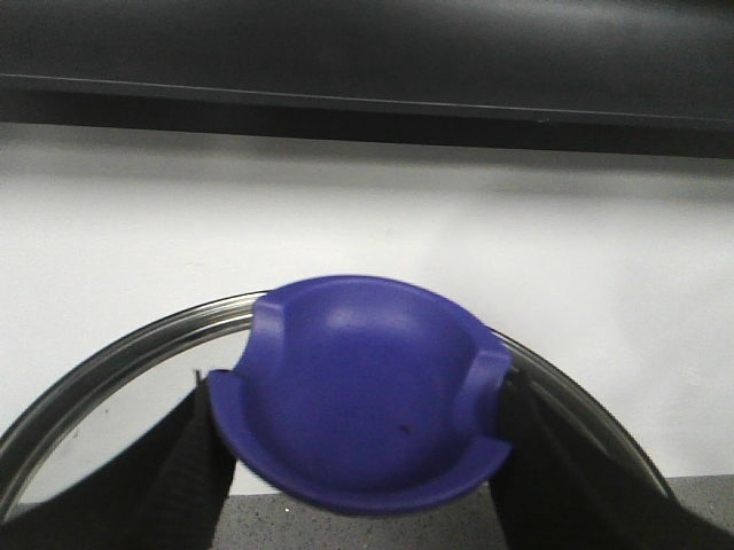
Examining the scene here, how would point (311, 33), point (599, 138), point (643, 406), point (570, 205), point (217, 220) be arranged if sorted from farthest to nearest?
point (643, 406) > point (570, 205) > point (217, 220) > point (599, 138) > point (311, 33)

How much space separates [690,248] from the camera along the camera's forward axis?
0.420 m

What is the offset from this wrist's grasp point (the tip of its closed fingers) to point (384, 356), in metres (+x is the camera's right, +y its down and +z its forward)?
(0.004, -0.010, 0.010)

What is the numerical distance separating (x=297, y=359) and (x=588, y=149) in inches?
9.88

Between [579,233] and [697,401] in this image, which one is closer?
[579,233]

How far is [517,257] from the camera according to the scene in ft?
1.323

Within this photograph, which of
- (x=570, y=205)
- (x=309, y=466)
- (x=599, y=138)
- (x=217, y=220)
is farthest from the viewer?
(x=570, y=205)

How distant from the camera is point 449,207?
1.250 feet

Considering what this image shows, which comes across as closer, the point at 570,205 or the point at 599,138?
the point at 599,138

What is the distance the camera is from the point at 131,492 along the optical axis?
70mm

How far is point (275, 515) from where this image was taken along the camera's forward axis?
0.453 meters

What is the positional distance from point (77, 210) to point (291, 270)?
0.136 meters

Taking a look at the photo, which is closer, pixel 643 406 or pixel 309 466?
pixel 309 466

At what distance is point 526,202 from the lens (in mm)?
387

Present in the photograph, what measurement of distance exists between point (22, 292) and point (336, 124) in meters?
0.238

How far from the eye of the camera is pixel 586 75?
1.000 feet

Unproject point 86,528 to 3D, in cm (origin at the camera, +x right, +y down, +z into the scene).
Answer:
(-3.1, 3.0, 6.2)

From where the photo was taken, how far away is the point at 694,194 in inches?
15.85

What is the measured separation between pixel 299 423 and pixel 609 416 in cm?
10.5

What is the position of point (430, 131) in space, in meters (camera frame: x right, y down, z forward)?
(0.032, -0.062, 0.291)

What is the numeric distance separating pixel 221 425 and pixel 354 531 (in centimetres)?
40.6

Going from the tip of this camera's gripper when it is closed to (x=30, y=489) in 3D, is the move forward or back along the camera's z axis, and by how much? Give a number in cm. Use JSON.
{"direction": "forward", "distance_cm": 2.3}

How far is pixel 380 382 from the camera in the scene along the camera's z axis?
0.121m

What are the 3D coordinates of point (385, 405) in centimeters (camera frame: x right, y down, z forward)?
(0.4, 3.2, 11.7)

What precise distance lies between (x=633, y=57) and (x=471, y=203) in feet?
0.414

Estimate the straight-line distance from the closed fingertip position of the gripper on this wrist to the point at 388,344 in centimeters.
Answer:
1.8

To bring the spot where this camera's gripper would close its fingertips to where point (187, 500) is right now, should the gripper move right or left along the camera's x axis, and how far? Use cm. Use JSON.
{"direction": "left", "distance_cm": 2.1}
